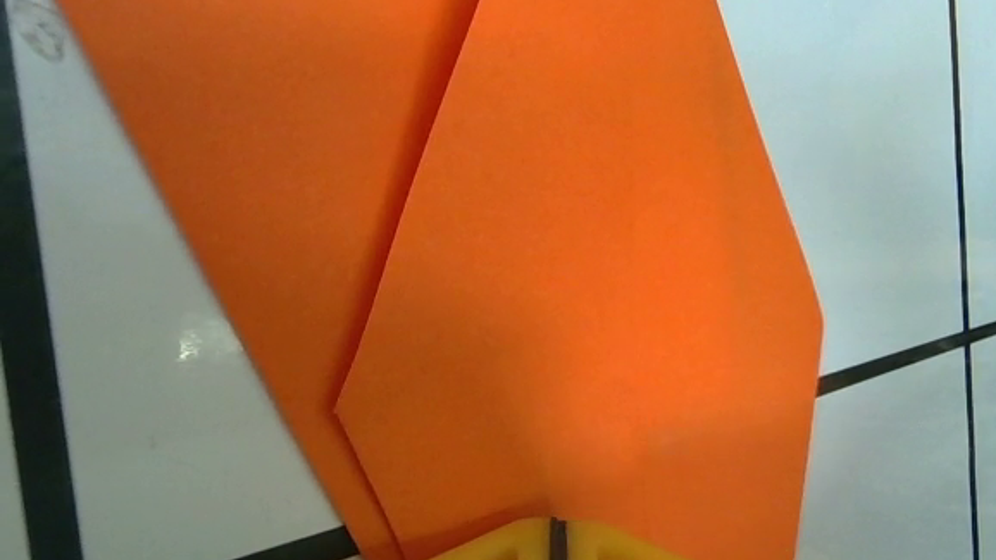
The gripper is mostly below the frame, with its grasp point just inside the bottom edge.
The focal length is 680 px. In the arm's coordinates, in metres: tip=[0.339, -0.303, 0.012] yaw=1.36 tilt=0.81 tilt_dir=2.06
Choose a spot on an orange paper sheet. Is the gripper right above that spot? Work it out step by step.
Orange paper sheet: at (591, 345)
Where the gripper would land: (541, 548)
Error right in the picture: about 0.009 m
Error up in the picture: about 0.030 m
Picture right, in the arm's axes = (cos(yaw), sin(yaw)) = (cos(1.36), sin(1.36)) = (0.209, 0.978)
Picture up, in the arm's axes = (-sin(yaw), cos(yaw)) = (-0.978, 0.209)
Move = error right * picture right + error up * picture up = 0.009 * (0.209, 0.978) + 0.030 * (-0.978, 0.209) = (-0.027, 0.015) m
New position = tip + move = (0.339, -0.303) + (-0.027, 0.015) = (0.312, -0.288) m
Length of the move = sqrt((-0.027)^2 + 0.015^2) = 0.031 m
Lined up (within 0.02 m)? 0.031 >= 0.02, so no
